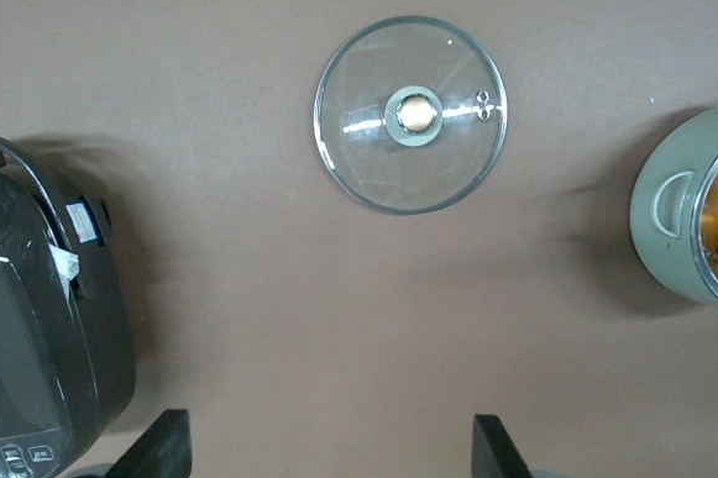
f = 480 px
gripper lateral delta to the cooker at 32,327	Left by 0.305 m
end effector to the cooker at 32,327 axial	0.287 m
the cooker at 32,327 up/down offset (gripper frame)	Down by 0.028 m
